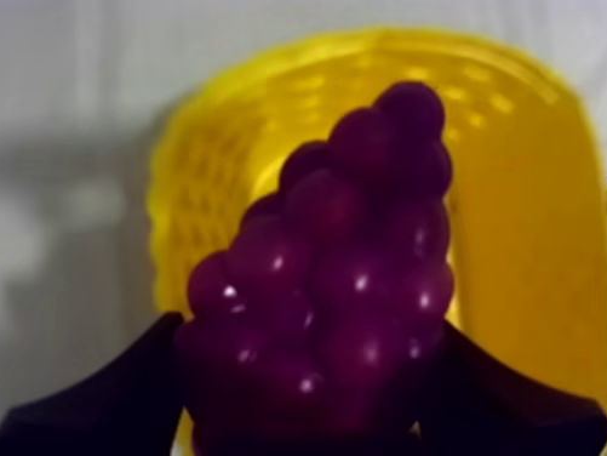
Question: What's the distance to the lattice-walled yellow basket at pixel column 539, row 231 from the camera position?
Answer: Roughly 0.217 metres.

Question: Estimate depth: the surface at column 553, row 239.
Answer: Somewhere near 0.209 metres.

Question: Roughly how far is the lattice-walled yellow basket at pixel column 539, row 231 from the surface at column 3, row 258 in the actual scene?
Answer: The distance is about 0.328 metres.

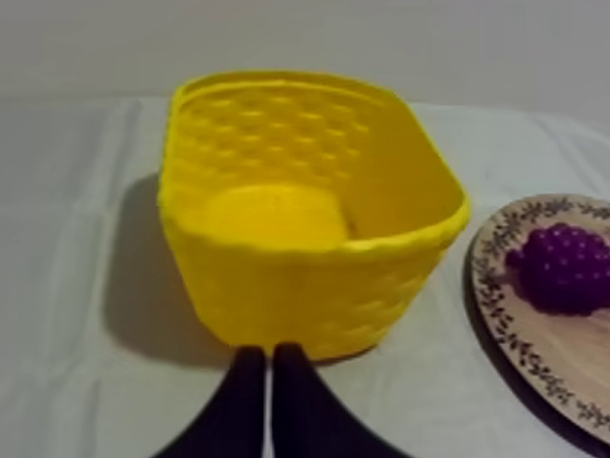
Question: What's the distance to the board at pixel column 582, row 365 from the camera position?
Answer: Roughly 0.394 metres.

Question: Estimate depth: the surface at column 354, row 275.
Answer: Somewhere near 0.310 metres.

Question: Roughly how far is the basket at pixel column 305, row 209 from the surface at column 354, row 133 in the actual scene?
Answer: The distance is about 0.082 metres.

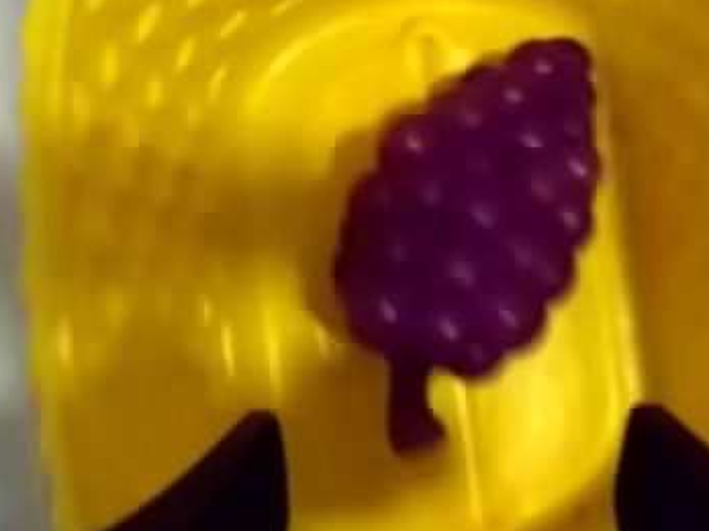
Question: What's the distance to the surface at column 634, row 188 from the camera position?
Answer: Roughly 0.257 metres.

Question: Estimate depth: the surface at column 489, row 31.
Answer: Somewhere near 0.261 metres.

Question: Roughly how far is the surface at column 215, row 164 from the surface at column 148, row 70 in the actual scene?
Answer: The distance is about 0.049 metres.

